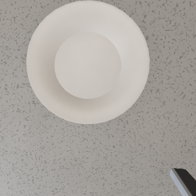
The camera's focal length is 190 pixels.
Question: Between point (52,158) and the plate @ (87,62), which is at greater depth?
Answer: point (52,158)

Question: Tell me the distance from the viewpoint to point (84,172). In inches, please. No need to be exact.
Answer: 13

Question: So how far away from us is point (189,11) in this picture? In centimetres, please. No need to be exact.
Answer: 26

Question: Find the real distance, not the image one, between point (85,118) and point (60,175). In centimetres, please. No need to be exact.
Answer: 13

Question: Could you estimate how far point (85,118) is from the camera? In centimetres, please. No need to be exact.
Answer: 29

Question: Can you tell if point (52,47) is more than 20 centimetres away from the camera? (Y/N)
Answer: Y

